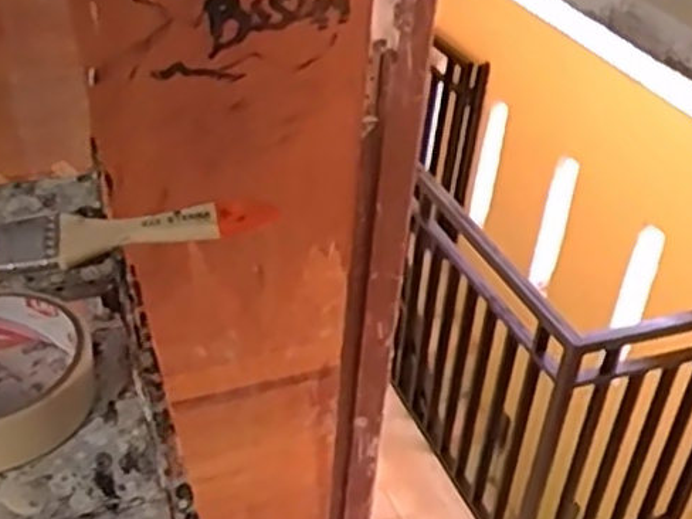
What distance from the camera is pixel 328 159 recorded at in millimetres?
1200

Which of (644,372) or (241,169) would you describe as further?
(644,372)

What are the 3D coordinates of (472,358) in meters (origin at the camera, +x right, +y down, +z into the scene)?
(0.384, 0.299, 2.749)

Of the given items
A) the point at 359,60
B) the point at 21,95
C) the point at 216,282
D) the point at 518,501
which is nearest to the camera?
the point at 21,95

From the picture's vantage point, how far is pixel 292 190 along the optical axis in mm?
1208

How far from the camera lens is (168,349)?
1.28m

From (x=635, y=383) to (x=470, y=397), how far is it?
0.62 metres

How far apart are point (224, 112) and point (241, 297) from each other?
298mm

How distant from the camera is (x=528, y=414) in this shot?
2439mm

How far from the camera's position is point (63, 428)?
0.35 meters

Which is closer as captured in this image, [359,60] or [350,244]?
[359,60]

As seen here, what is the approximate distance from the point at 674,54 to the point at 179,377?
88.3 centimetres

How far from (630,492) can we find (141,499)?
8.015 feet

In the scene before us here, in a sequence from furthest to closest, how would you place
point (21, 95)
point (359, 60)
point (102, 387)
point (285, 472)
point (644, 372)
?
point (644, 372) > point (285, 472) > point (359, 60) > point (21, 95) > point (102, 387)

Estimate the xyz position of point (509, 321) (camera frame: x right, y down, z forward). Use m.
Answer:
(0.413, 0.156, 2.296)

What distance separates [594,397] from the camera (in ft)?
7.42

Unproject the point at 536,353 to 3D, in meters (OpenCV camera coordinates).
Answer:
(0.467, 0.231, 2.231)

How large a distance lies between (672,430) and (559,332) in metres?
0.48

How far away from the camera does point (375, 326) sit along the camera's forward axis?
145.2 centimetres

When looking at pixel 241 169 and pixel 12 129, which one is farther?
pixel 241 169

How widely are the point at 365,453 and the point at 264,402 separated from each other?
29.1 centimetres

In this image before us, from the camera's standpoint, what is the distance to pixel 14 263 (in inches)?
16.79

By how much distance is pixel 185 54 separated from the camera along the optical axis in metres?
1.04
